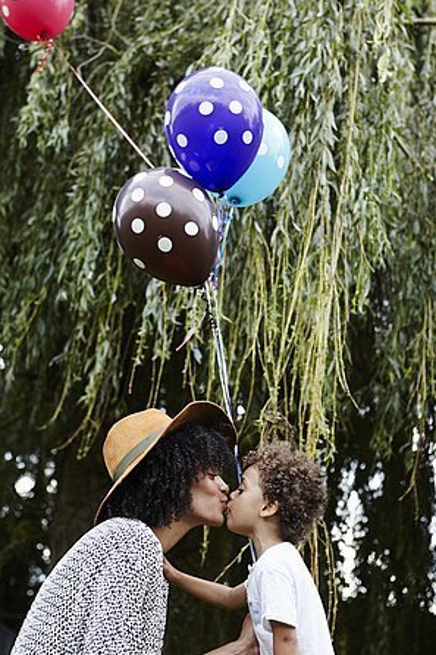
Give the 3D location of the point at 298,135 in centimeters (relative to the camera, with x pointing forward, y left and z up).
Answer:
(352, -26, 62)

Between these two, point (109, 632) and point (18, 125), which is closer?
point (109, 632)

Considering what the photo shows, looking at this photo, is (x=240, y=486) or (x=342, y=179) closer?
(x=240, y=486)

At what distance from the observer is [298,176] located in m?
3.50

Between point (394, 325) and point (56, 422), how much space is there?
2.27 m

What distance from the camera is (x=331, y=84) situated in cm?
347

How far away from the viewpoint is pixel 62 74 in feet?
13.5

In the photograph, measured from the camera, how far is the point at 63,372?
4.95 m

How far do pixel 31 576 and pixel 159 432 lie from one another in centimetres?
675

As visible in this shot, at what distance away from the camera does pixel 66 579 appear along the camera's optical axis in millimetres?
1959

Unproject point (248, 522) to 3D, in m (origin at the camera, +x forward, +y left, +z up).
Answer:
(2.40, -0.07, -0.42)

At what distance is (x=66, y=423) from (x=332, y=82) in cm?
265

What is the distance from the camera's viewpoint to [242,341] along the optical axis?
12.7ft

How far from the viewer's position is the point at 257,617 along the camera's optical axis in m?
2.35

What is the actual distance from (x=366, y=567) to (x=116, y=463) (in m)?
3.05

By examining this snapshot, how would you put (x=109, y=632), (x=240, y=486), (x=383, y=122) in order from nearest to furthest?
(x=109, y=632) → (x=240, y=486) → (x=383, y=122)

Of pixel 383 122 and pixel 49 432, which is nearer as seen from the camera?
pixel 383 122

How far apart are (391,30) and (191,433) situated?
1827mm

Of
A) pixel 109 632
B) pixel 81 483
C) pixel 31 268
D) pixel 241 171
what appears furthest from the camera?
pixel 81 483

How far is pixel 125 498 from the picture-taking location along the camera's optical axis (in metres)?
2.16

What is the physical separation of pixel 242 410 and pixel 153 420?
200cm

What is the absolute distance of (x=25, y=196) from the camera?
4523 mm

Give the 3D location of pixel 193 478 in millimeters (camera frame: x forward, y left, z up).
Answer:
(2188, 50, -299)
